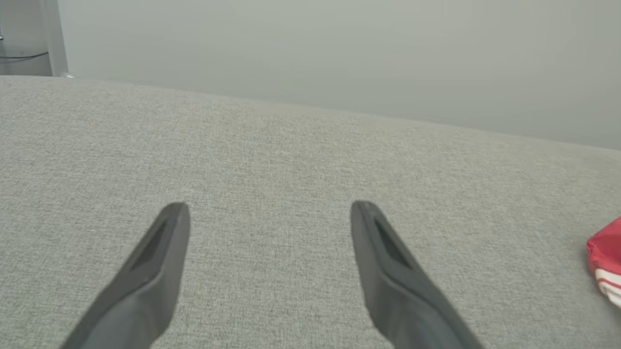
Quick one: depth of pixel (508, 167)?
0.384 meters
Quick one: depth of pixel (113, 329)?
0.063 meters
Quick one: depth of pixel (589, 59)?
0.656 meters
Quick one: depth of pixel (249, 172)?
0.294 meters
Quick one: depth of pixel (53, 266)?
0.196 meters
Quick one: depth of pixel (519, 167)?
0.392 meters
